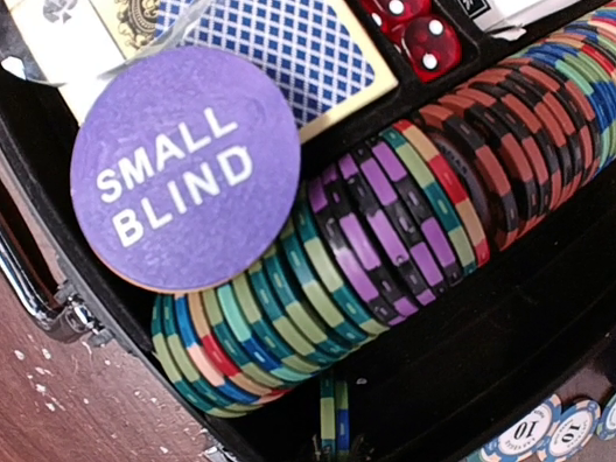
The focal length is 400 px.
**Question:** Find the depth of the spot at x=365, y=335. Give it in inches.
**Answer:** I'd say 3.2 inches.

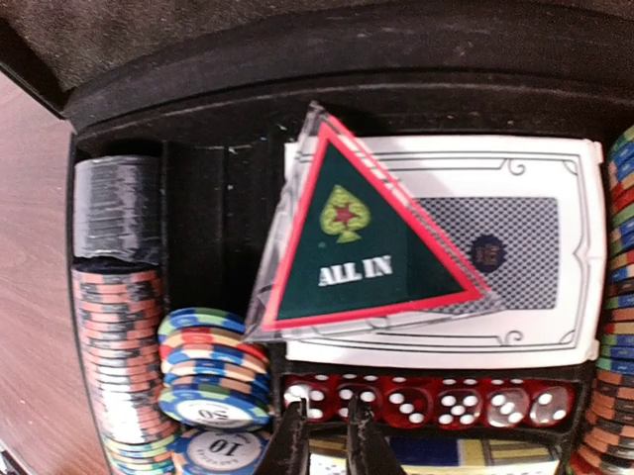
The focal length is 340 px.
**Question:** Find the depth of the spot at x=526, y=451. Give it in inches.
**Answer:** I'd say 3.1 inches.

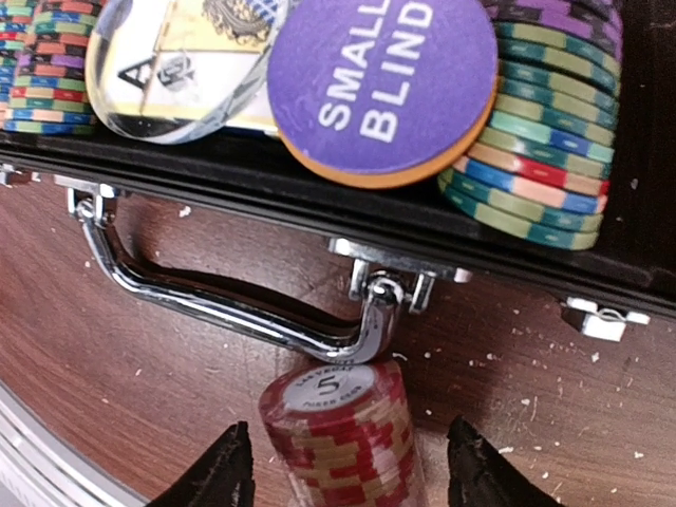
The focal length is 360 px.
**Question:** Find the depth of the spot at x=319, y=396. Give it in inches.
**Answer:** I'd say 3.4 inches.

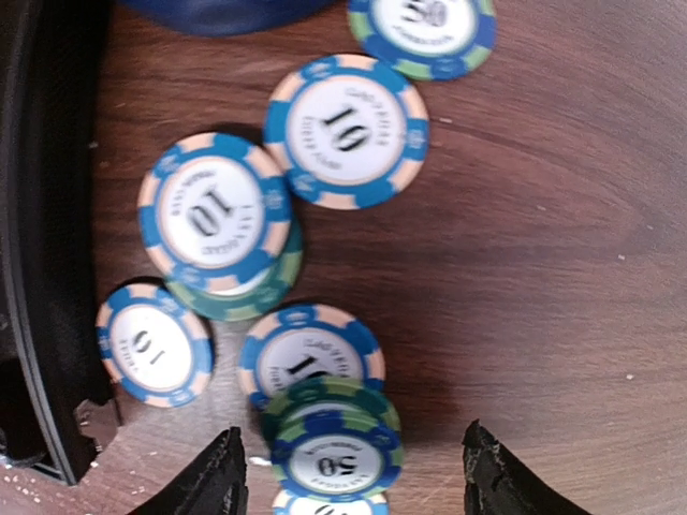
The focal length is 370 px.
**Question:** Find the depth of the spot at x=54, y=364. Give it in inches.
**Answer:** I'd say 2.8 inches.

